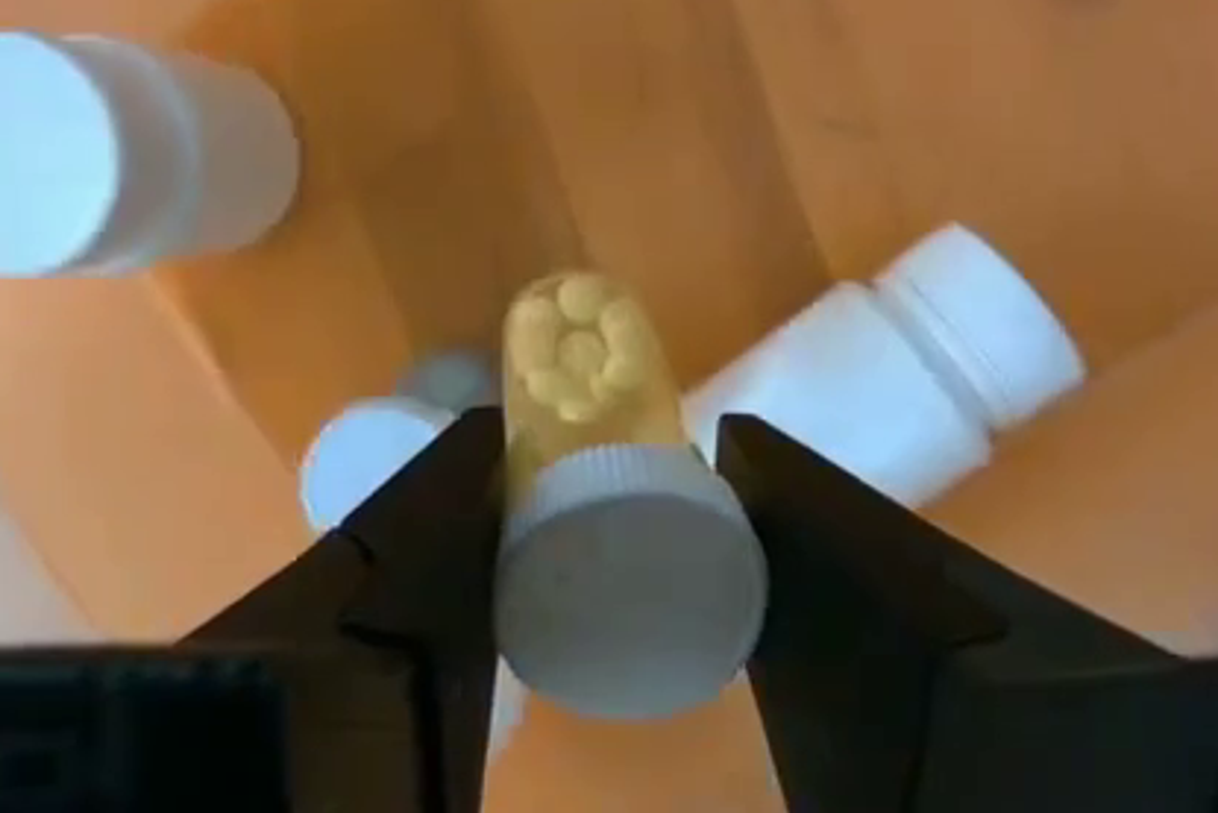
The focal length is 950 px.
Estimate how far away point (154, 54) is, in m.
0.16
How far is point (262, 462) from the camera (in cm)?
21.5
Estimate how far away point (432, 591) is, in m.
0.07
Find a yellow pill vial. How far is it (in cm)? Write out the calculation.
Location: (632, 559)
Endpoints: (509, 496), (735, 496)
Size in pixels = 735 - 509 = 226 px
Physical size ~ 2.0 cm
Depth = focal length * physical size / size in pixels = 950 * 2.0 / 226 = 8.4 cm
